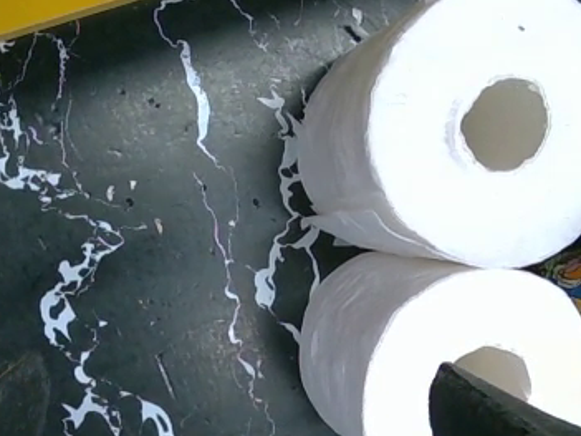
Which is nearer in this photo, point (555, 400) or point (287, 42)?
point (555, 400)

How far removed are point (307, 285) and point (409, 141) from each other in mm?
121

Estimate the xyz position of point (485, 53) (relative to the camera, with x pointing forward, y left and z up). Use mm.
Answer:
(254, -72, 60)

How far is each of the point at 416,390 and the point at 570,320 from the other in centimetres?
7.1

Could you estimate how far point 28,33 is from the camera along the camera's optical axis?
303mm

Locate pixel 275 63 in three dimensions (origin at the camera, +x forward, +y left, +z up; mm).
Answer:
(336, 8, 76)

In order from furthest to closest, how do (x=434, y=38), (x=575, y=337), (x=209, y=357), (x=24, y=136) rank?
1. (x=209, y=357)
2. (x=24, y=136)
3. (x=575, y=337)
4. (x=434, y=38)

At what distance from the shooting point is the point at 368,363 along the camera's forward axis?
0.250 meters

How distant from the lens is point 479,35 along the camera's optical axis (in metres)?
0.253

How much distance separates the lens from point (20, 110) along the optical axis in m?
0.304

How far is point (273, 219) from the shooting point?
1.108 feet

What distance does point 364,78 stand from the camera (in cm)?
25.4

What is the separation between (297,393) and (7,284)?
6.28 inches

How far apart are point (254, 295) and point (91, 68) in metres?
0.137

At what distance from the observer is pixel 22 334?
306 millimetres

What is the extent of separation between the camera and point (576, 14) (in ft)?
0.860

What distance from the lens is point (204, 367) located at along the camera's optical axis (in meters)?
0.330

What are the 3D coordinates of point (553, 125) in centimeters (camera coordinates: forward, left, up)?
(26.2, -10.1, 3.5)

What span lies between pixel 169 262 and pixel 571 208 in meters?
0.183

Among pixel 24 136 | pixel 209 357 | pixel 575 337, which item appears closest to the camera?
pixel 575 337

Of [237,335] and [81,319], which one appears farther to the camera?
[237,335]

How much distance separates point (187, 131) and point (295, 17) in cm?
7.9
